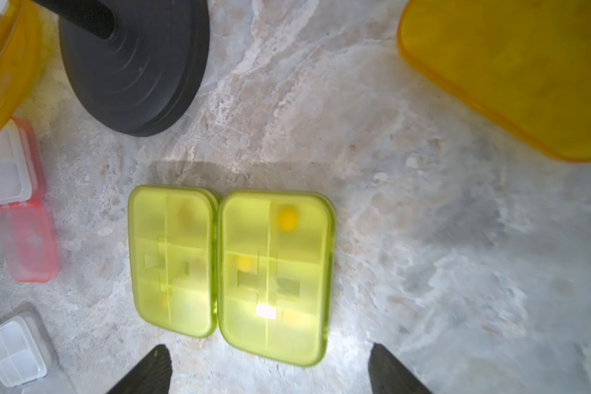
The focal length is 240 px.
**Straight-line distance, gripper fingertips to the lid @ (277, 229)?
Options: 1.5 cm | 6.2 cm | 0.8 cm | 3.1 cm**
6.2 cm

**how far to the white plastic pillbox tray @ (17, 348) from the fingertips
Options: 32.5 cm | 17.5 cm**
32.5 cm

